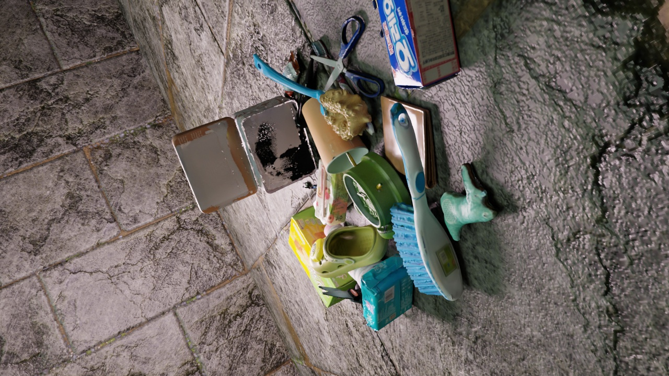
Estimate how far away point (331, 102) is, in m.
0.746
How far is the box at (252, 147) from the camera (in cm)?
100.1
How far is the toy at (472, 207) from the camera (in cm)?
59.5
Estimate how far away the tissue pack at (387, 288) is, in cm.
86.0
